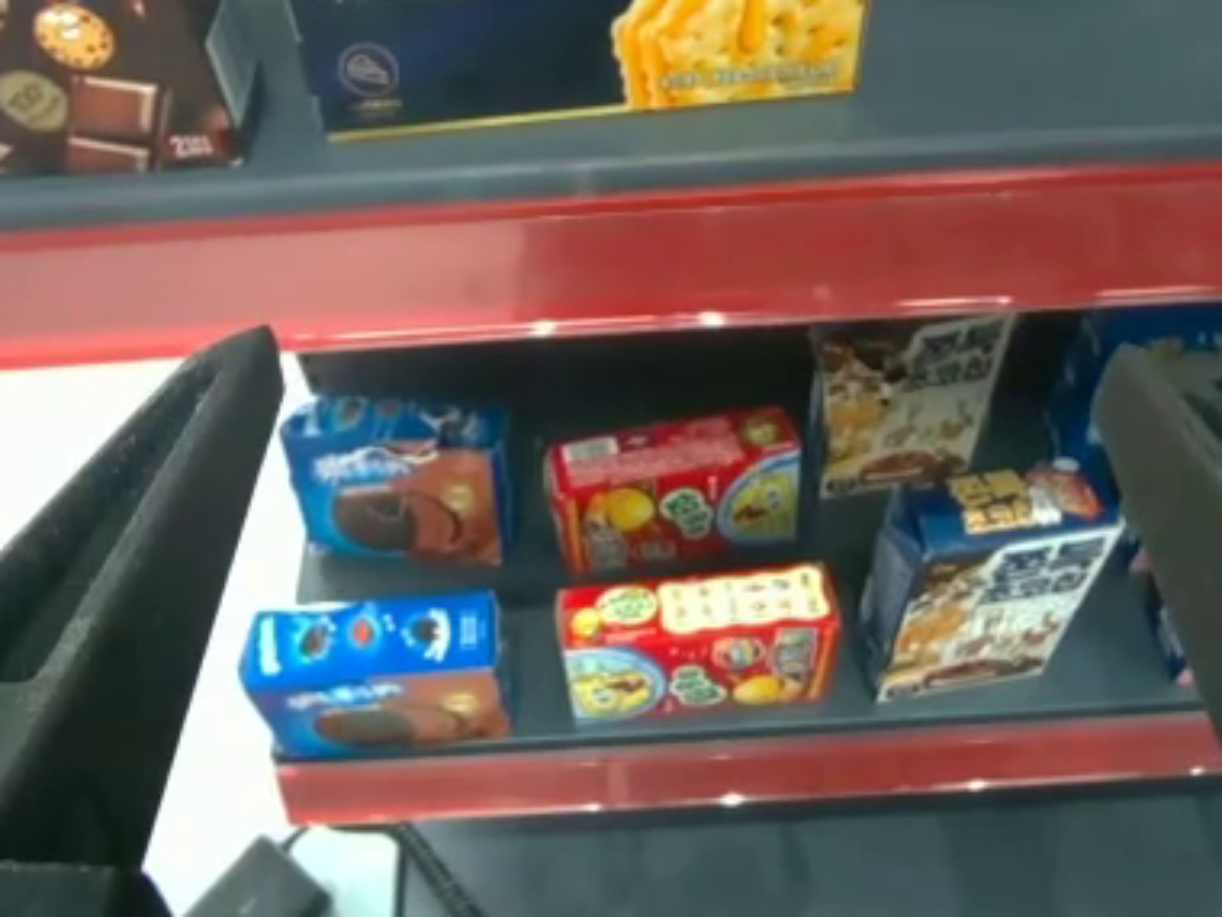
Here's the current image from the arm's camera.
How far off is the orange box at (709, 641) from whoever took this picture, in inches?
The orange box at (709, 641) has a depth from the camera of 21.1 inches.

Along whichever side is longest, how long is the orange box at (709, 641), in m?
The physical length of the orange box at (709, 641) comes to roughly 0.139 metres.

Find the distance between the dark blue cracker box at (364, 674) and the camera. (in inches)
The distance from the camera to the dark blue cracker box at (364, 674) is 20.5 inches.

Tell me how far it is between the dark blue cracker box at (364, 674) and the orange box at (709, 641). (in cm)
The direct distance between the dark blue cracker box at (364, 674) and the orange box at (709, 641) works out to 17.3 centimetres.

